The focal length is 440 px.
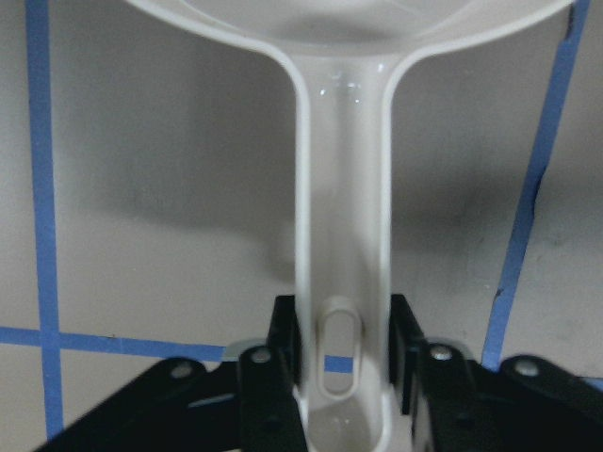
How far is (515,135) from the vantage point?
215 millimetres

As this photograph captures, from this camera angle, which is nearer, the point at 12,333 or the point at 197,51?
the point at 197,51

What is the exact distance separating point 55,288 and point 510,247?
237 millimetres

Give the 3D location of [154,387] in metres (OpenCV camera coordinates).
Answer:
(-0.033, 0.036, 0.096)

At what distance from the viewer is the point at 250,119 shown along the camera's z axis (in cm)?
21.0

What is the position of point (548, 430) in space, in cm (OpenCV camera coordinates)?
(5.4, 4.6, 9.6)

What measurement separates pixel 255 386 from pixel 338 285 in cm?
7.0

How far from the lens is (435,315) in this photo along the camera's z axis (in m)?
0.234

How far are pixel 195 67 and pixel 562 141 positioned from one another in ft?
0.599

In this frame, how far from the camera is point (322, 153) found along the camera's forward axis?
0.164 metres

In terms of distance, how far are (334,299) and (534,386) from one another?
74 mm

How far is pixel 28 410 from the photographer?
0.781 ft

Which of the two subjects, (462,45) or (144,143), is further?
(144,143)

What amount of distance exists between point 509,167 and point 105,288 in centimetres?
21.5

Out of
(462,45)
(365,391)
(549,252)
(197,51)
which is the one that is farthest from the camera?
(549,252)

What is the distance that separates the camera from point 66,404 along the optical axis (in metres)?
0.238

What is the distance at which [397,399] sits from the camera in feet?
0.455

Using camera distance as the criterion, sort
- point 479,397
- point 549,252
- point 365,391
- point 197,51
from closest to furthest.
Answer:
point 479,397, point 365,391, point 197,51, point 549,252

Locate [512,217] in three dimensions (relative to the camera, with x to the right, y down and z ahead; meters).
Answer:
(0.106, -0.004, 0.224)

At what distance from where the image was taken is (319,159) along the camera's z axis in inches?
6.45

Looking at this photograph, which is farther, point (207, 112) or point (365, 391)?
point (207, 112)

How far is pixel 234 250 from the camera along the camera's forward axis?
0.223 m

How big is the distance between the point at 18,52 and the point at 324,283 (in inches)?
7.00
